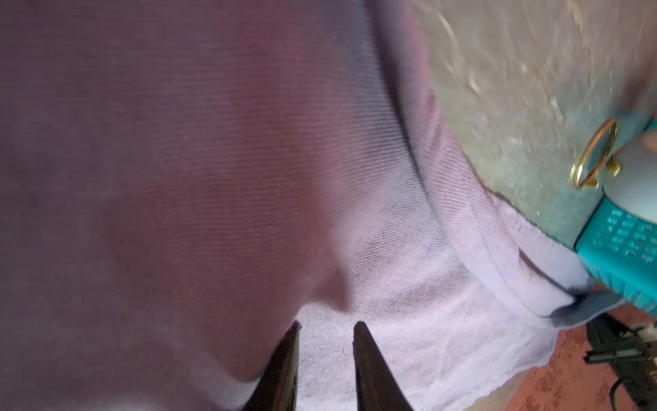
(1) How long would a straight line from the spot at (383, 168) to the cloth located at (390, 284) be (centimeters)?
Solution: 5.9cm
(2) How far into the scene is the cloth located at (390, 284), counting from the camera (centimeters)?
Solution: 11.8cm
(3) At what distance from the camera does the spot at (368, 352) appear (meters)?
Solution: 0.076m
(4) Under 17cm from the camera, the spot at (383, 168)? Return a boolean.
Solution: true
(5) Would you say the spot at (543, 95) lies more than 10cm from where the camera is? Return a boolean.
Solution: true
